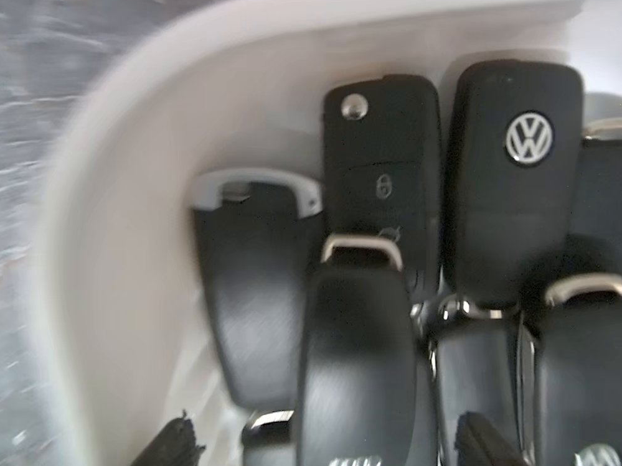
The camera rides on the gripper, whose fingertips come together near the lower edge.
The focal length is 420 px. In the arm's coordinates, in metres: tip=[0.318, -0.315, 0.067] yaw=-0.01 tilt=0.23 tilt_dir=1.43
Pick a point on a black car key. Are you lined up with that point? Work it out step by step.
Black car key: at (352, 369)
Going straight down, the gripper lands at: (323, 400)
Offset right in the image ≈ 0.008 m
Offset up in the image ≈ 0.008 m
Image right, in the arm's axes = (cos(yaw), sin(yaw)) = (cos(-0.01), sin(-0.01)) = (1.000, -0.010)
Image up, in the arm's axes = (-sin(yaw), cos(yaw)) = (0.010, 1.000)
Move = offset right * image right + offset up * image up = 0.008 * (1.000, -0.010) + 0.008 * (0.010, 1.000) = (0.008, 0.008) m
Goal = tip + move = (0.318, -0.315) + (0.008, 0.008) = (0.326, -0.307) m
Length of the move = sqrt(0.008^2 + 0.008^2) = 0.011 m
Lined up (within 0.02 m)? 0.011 < 0.02, so yes
